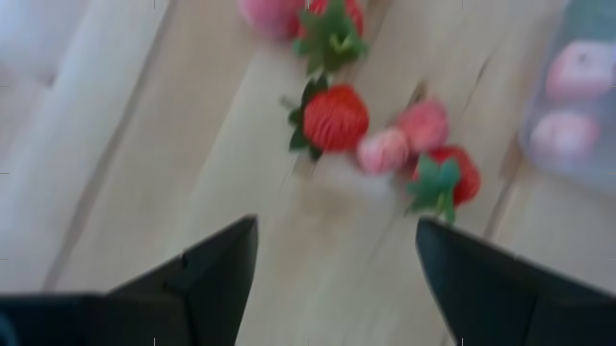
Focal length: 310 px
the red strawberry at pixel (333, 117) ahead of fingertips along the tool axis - 0.05 metres.
